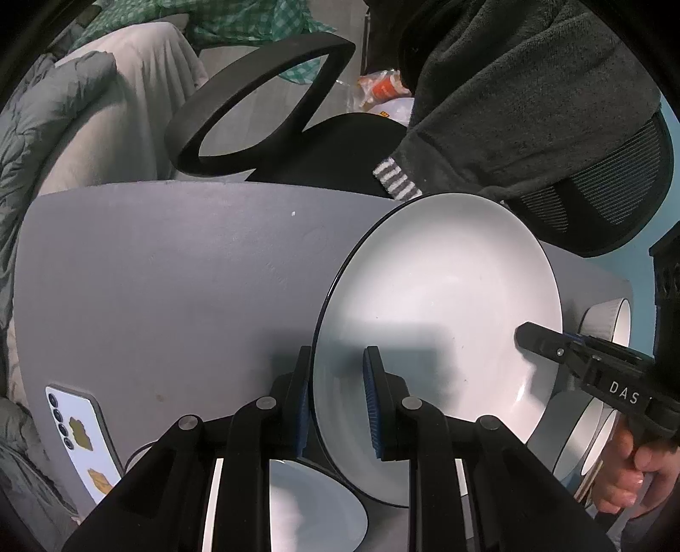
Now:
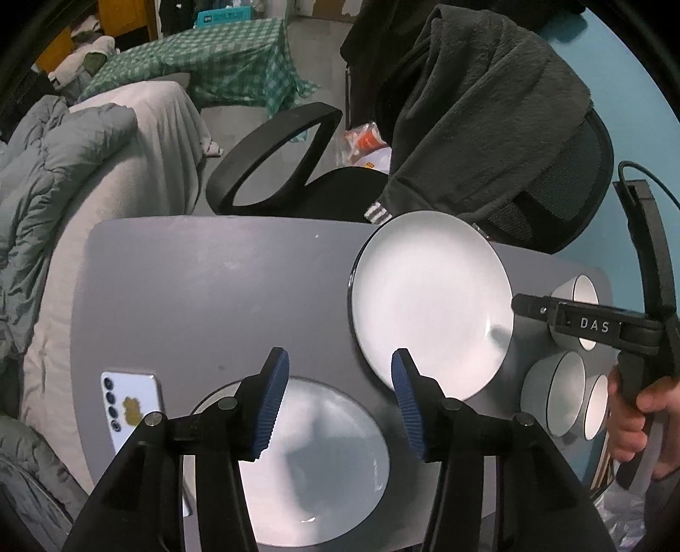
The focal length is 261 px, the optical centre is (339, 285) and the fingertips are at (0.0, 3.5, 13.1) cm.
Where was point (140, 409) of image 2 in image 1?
[85, 431]
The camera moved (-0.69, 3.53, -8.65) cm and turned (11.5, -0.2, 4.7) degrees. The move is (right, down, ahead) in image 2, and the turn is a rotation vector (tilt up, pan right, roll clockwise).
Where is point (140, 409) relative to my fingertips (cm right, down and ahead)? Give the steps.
Same point in image 1: (85, 431)
Lens distortion: too large to triangulate
Depth ≈ 16.1 cm
Right of the camera ≈ -17.7 cm
Down from the camera ≈ 10.9 cm
Offset = (right, down, depth) − fingertips = (-17.7, 10.9, 16.1) − (0.0, 3.5, 13.1) = (-17.7, 7.4, 3.0) cm
Would closing now pinch that exact spot? no
